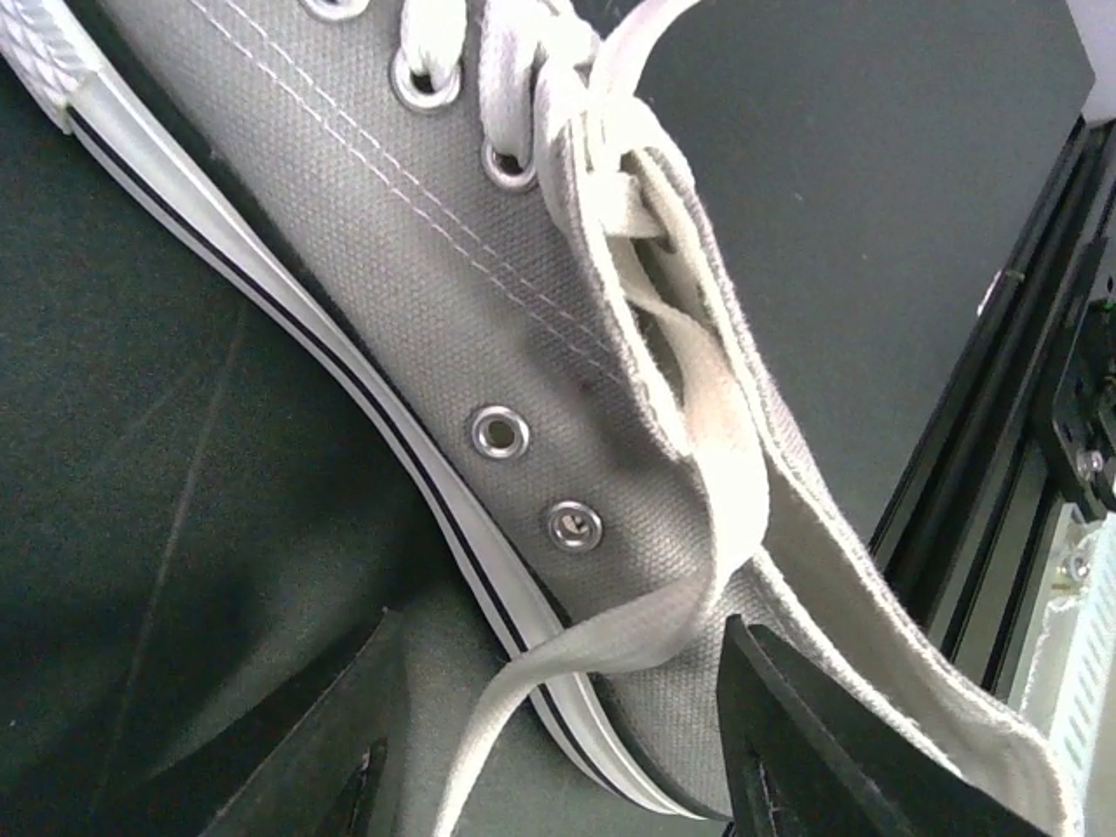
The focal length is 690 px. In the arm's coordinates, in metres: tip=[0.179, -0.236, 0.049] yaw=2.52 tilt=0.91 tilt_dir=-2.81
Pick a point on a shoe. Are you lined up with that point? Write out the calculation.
Shoe: pixel (501, 271)
Where the gripper would land if it went straight down: (549, 658)
Offset right in the picture ≈ -0.017 m
Offset up in the picture ≈ 0.051 m
Picture right, in the arm's axes = (cos(yaw), sin(yaw)) = (cos(2.52), sin(2.52)) = (-0.813, 0.582)
Picture up, in the arm's axes = (-sin(yaw), cos(yaw)) = (-0.582, -0.813)
Move = offset right × picture right + offset up × picture up = -0.017 × (-0.813, 0.582) + 0.051 × (-0.582, -0.813) = (-0.016, -0.051) m
Target = tip + move = (0.179, -0.236) + (-0.016, -0.051) = (0.163, -0.287) m
Distance to move = √((-0.016)² + (-0.051)²) = 0.053 m
Lined up (within 0.02 m)? 0.053 ≥ 0.02, so no
